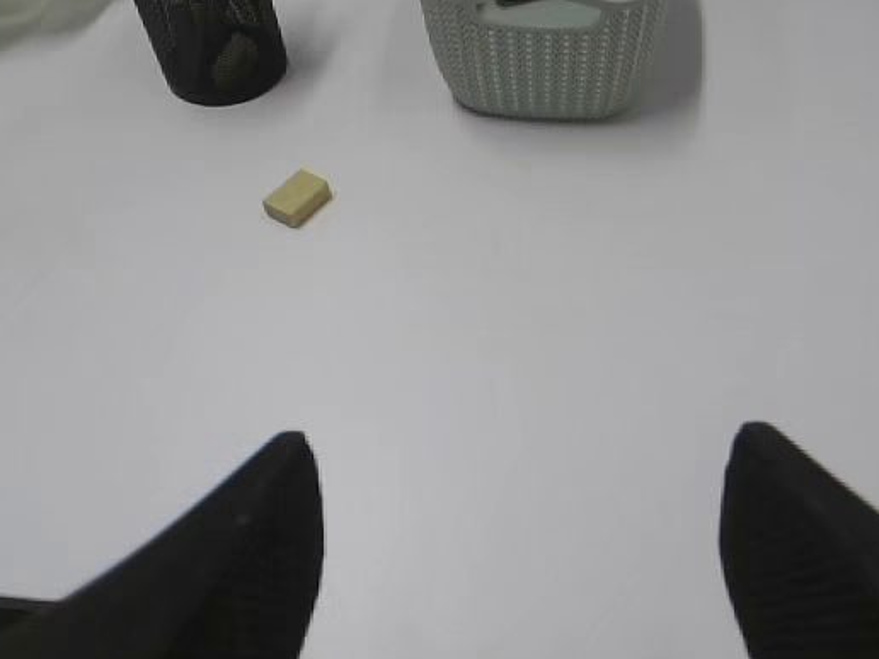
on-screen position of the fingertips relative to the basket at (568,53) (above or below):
below
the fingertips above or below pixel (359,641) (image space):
above
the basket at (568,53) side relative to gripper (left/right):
right
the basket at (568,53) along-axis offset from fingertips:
392 mm
